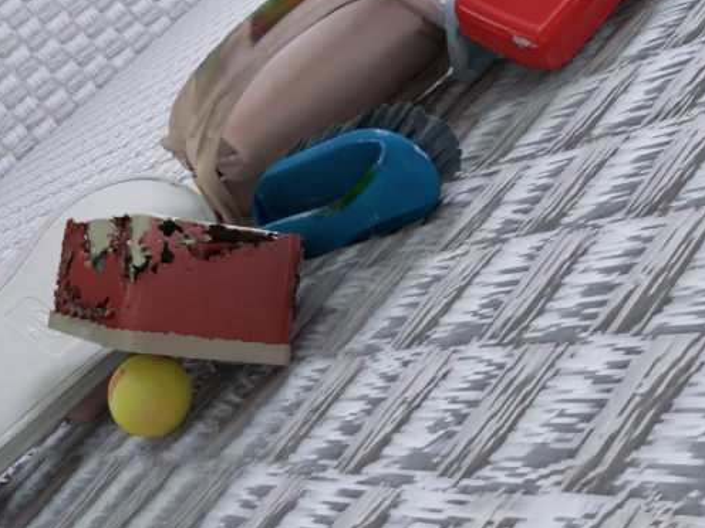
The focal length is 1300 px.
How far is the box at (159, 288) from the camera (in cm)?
64.5
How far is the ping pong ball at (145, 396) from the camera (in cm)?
62.2
